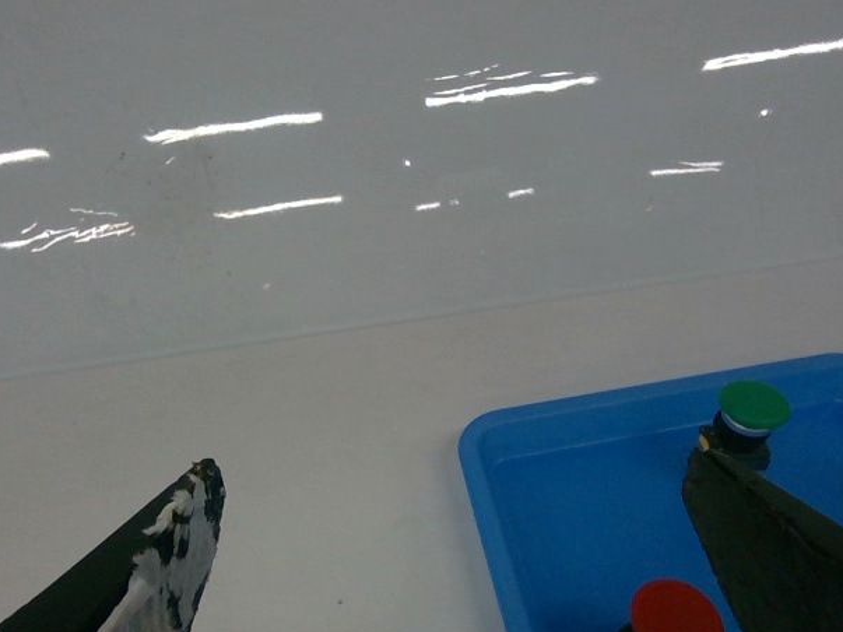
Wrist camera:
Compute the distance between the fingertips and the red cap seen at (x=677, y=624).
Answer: 19.6 cm
